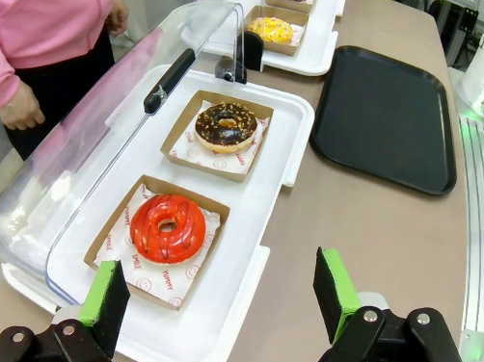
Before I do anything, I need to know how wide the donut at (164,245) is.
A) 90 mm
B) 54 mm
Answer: A
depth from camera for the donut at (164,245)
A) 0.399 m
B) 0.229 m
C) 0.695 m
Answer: A
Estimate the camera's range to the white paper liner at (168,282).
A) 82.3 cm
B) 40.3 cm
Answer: B
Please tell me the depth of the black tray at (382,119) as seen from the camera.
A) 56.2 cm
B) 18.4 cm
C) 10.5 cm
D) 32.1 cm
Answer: A
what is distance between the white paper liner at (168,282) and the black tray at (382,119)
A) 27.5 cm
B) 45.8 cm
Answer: B
